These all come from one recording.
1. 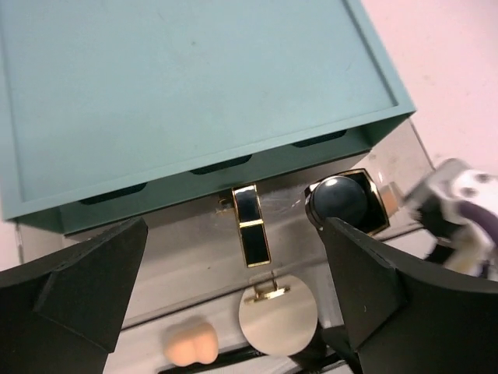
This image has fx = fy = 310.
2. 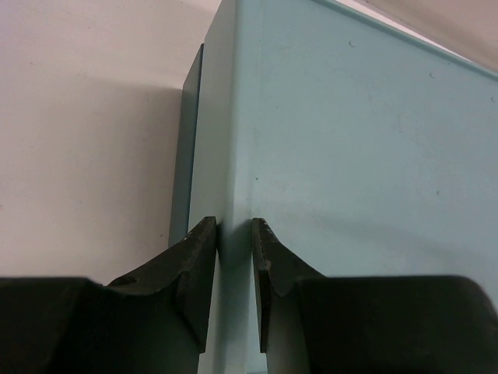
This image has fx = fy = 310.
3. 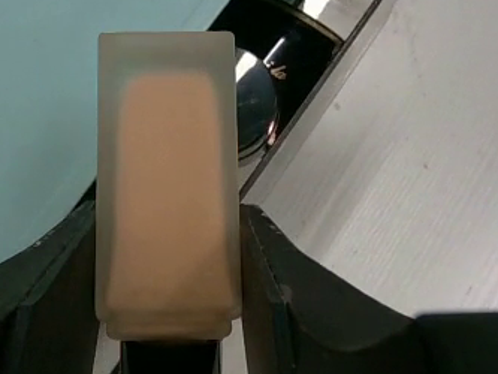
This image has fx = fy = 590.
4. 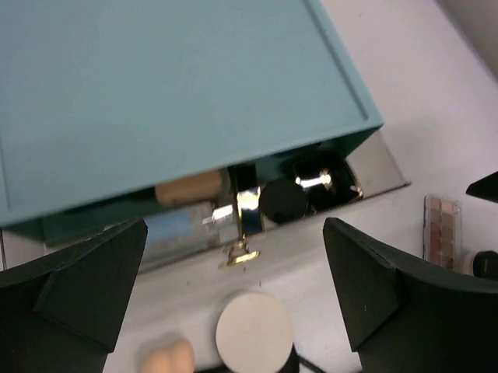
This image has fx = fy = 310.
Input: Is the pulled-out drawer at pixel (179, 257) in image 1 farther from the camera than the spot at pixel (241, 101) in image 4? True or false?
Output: true
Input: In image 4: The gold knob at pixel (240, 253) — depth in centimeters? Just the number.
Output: 26.1
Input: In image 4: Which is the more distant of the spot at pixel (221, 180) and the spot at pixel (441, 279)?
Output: spot at pixel (221, 180)
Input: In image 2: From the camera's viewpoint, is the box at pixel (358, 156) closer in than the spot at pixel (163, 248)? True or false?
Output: true
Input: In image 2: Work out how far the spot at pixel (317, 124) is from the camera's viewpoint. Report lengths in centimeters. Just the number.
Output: 21.1
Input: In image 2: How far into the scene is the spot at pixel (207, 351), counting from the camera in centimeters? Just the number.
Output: 8.7
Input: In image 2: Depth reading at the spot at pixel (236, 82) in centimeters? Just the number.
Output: 16.5
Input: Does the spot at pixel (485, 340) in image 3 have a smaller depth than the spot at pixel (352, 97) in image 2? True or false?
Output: true
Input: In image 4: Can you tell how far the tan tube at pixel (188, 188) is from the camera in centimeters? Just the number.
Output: 28.1
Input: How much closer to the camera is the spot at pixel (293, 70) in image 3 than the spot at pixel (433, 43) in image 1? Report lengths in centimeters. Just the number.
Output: 23.4
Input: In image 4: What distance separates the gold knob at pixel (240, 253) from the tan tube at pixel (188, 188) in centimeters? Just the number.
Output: 7.6
